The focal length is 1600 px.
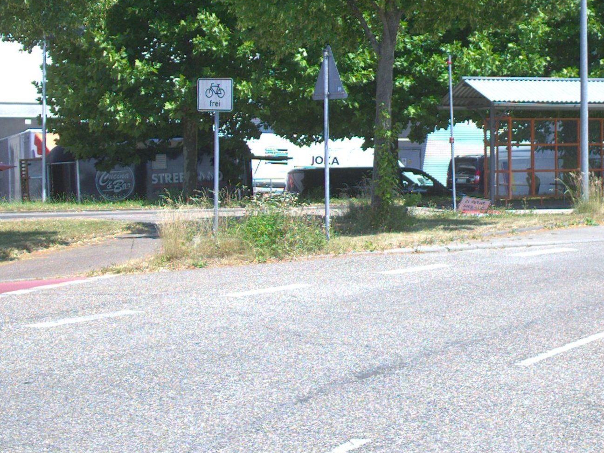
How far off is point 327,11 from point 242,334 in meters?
12.0

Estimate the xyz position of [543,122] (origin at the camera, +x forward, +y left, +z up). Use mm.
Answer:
(34952, -5309, 2259)

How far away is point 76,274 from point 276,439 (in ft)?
39.3

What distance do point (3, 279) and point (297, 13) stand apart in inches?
256

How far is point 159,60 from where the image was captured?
33404 mm

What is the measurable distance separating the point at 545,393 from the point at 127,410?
283 centimetres

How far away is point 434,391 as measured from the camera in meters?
10.6

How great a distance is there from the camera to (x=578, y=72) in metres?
35.8

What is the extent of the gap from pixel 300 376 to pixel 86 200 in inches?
931

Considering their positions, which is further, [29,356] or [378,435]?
[29,356]

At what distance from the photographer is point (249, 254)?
20976mm

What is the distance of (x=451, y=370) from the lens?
11581 millimetres

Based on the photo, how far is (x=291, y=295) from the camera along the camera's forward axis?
1677cm

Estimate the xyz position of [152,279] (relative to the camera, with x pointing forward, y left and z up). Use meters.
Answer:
(19.40, 1.81, -0.63)

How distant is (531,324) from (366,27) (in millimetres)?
13616

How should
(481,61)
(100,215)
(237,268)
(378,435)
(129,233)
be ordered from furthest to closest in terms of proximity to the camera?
(481,61) > (100,215) > (129,233) > (237,268) > (378,435)

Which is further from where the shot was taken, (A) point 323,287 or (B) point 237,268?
(B) point 237,268

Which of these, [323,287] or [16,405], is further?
[323,287]

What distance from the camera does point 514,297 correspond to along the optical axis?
1663 centimetres

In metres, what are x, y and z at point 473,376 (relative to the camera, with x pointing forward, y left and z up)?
(11.31, -1.21, -1.05)

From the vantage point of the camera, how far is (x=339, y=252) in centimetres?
2121

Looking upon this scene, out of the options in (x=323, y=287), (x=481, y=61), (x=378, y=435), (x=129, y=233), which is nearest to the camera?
(x=378, y=435)

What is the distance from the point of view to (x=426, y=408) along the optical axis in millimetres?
9941
